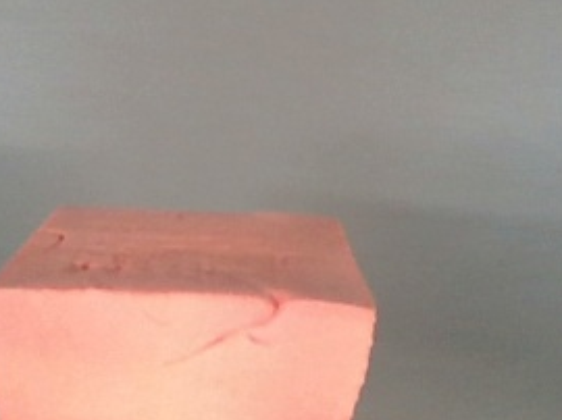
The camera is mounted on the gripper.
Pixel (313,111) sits 0.38 m from the camera.
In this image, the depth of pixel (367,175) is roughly 0.38 m.
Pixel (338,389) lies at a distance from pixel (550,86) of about 0.29 m.
